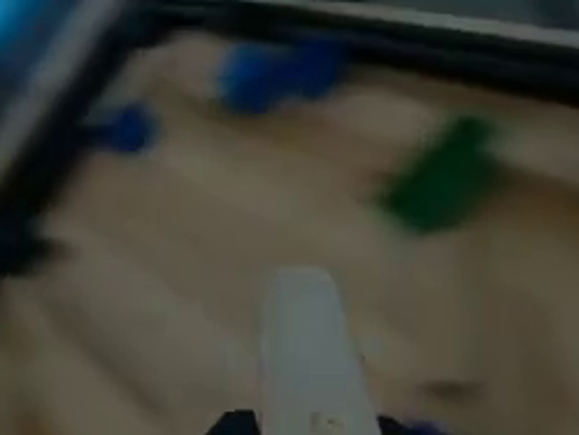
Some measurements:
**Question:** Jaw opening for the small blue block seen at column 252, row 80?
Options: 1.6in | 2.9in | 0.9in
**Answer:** 1.6in

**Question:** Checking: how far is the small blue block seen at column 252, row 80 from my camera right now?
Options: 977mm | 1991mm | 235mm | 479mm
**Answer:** 479mm

